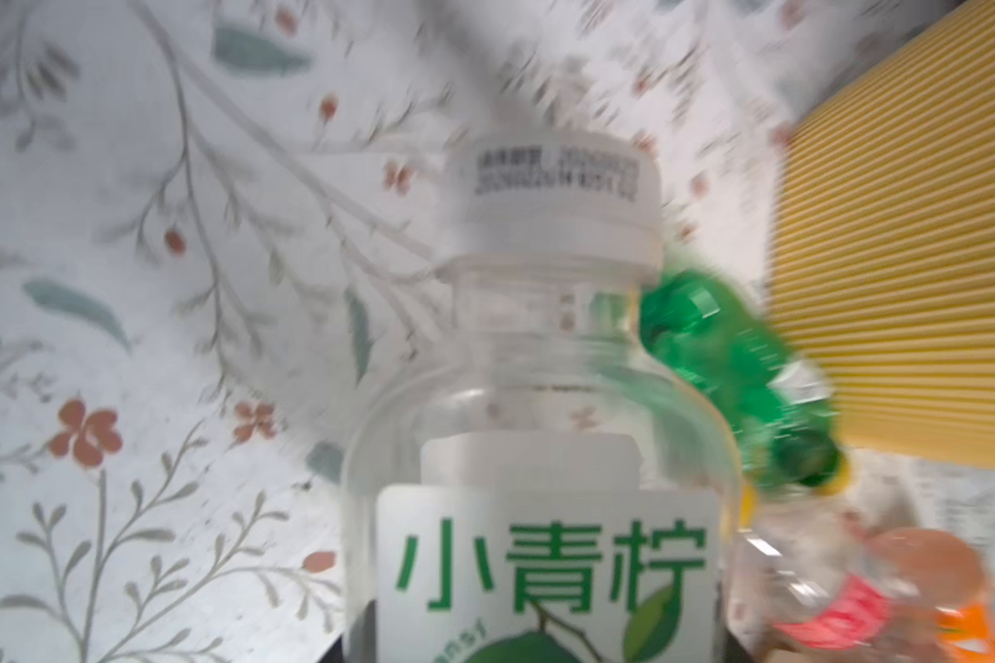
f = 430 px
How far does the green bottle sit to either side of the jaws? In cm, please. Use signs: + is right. 10.8
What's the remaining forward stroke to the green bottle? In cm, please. 10.9
